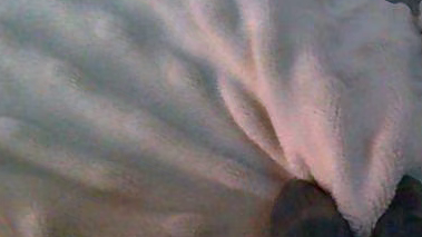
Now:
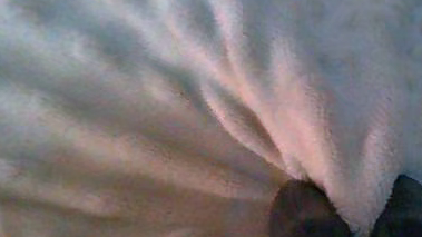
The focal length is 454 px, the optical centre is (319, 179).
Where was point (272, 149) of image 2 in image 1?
moved
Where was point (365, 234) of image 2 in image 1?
moved
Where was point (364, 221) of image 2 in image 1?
moved
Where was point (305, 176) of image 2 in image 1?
moved
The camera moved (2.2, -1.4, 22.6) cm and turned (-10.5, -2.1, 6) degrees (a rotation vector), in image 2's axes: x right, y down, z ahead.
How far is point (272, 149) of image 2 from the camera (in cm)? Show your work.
Same point in image 1: it moved, so can't triangulate
Depth ~ 9.6 cm
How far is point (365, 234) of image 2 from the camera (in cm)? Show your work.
Same point in image 1: it moved, so can't triangulate
Depth ~ 7.9 cm
